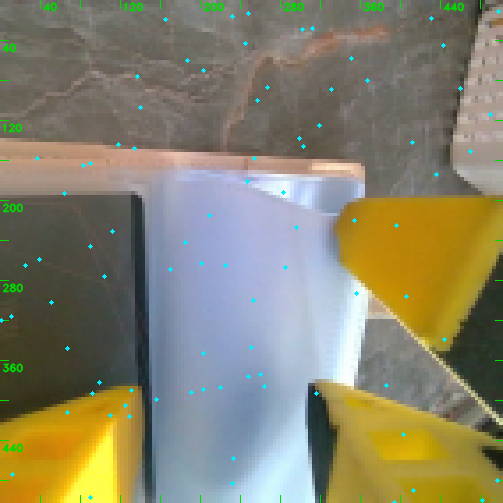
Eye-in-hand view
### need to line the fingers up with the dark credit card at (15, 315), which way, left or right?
Left.

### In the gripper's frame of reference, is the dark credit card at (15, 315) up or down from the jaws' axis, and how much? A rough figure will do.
Up by 2 centimetres.

